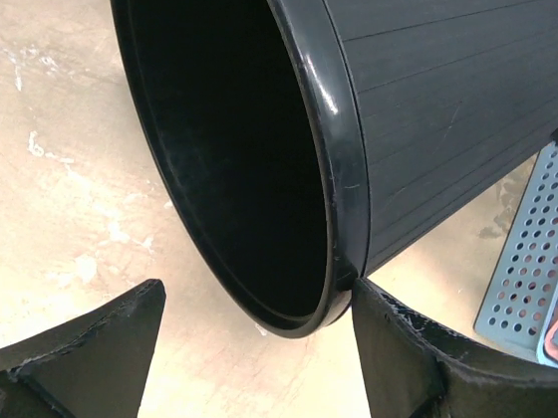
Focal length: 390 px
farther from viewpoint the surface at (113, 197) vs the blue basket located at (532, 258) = blue basket located at (532, 258)
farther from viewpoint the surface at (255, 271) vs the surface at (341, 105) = surface at (255, 271)
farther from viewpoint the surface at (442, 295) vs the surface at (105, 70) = surface at (442, 295)
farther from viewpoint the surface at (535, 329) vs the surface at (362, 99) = surface at (535, 329)
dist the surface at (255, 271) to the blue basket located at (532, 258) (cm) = 30.8
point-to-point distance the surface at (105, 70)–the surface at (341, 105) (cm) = 26.6
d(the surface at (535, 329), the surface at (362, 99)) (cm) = 35.7
